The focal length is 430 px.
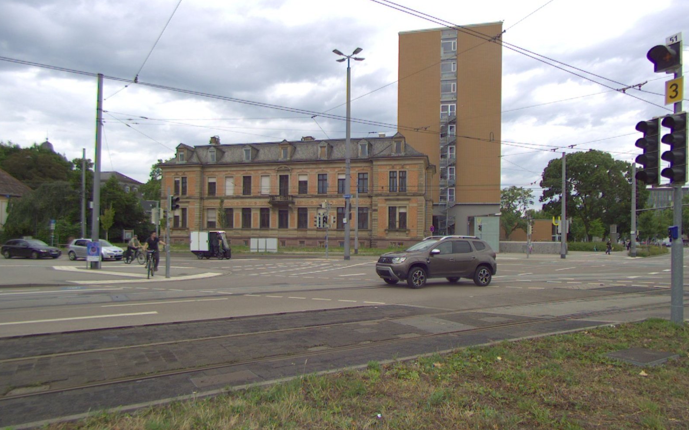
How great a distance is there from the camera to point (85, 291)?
10.9 m

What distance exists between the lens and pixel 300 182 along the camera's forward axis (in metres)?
55.1

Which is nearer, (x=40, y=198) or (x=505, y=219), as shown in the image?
(x=40, y=198)

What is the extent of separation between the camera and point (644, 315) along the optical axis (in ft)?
25.8

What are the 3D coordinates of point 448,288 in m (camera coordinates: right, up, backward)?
(3.02, -2.05, -12.42)

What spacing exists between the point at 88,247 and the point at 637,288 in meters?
22.1

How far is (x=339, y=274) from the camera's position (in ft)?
55.7

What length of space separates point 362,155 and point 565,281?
39.7 metres

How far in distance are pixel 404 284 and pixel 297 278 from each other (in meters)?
3.84

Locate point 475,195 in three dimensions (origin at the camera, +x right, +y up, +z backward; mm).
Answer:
(23061, 3169, -76191)

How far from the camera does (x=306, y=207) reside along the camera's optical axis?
54.6m

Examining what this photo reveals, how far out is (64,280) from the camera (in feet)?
45.6

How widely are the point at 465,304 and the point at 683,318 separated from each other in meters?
3.77

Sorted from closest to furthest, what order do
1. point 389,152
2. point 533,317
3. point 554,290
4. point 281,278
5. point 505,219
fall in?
point 533,317 < point 554,290 < point 281,278 < point 389,152 < point 505,219

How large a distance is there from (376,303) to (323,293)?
228cm

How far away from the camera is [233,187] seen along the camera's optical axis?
56923 millimetres

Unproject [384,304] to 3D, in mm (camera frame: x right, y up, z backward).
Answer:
(869, -1881, -9321)

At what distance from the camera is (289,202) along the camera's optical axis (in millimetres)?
54358

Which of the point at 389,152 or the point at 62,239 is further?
the point at 62,239

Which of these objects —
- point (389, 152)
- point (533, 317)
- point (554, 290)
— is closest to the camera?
point (533, 317)

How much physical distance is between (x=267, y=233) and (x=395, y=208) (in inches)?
663

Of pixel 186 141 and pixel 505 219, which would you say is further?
pixel 505 219

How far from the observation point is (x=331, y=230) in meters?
53.6
